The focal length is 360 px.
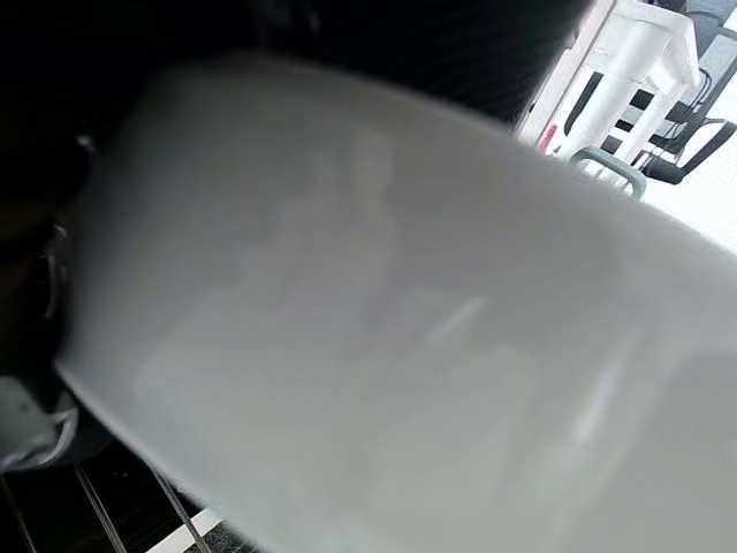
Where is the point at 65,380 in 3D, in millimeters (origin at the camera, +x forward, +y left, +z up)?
(67, 52, -16)

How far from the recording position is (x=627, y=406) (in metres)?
0.05

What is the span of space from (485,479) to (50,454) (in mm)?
81

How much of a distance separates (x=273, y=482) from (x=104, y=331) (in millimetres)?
37

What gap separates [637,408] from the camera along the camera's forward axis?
46mm

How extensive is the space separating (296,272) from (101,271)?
1.30 inches

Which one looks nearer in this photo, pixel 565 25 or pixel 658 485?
pixel 658 485

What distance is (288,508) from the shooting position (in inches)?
2.16

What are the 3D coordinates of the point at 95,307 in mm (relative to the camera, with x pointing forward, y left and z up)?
(61, 42, -2)

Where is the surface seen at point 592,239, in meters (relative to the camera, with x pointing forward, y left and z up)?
(0.048, -0.031, 0.007)

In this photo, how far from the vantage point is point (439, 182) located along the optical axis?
5.1 centimetres

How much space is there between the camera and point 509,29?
6.1 cm

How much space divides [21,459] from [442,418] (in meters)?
0.08

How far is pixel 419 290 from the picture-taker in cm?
5.2

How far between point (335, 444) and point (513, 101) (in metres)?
0.07

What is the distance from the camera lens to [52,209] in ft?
0.19

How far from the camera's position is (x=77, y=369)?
63 millimetres

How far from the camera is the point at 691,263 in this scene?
0.04m
